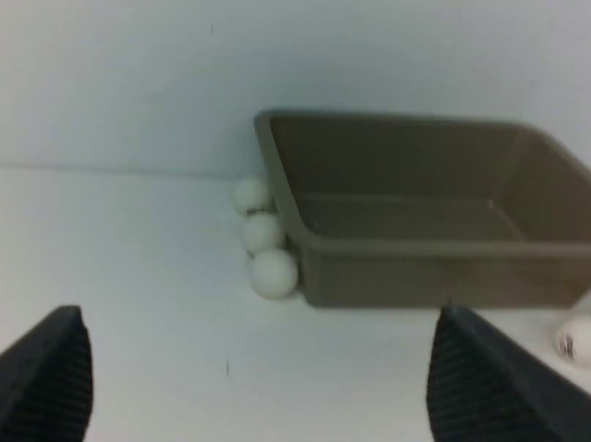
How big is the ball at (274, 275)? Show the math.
True span ≈ 3.9 cm
Endpoints: (274, 249), (274, 299)
Apparent span = 299 - 249 = 50 px
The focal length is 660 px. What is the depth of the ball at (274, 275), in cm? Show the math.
Depth = focal length × true span / apparent span = 660 × 3.9 / 50 = 51.5 cm
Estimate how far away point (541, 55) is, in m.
0.653
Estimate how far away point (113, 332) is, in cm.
48.3
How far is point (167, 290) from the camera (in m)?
0.528
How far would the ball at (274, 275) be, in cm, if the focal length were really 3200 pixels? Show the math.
Depth = focal length × true span / apparent span = 3200 × 3.9 / 50 = 249.6 cm
